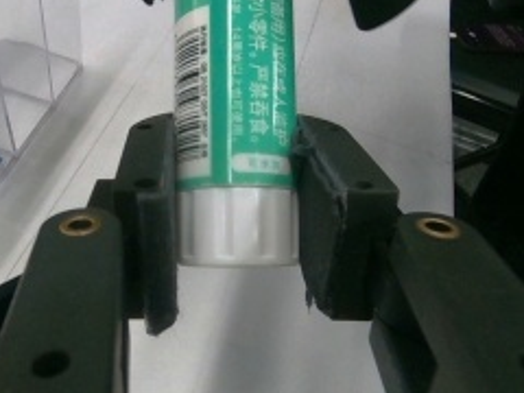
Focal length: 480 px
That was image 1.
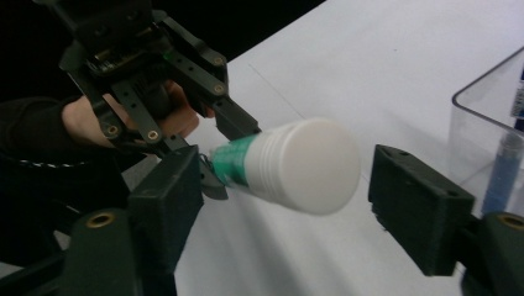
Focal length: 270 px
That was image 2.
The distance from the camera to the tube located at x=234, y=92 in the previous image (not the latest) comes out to 9.1 centimetres.
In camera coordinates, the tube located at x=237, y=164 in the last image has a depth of 9.9 centimetres.
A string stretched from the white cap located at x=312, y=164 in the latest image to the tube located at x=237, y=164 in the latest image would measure 3.4 centimetres.
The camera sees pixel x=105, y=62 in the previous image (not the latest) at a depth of 29.0 centimetres.
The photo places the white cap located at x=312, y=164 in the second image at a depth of 7.4 centimetres.
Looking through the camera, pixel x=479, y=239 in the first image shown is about 8.0 centimetres away.
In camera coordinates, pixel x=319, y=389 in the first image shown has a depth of 20.0 centimetres.
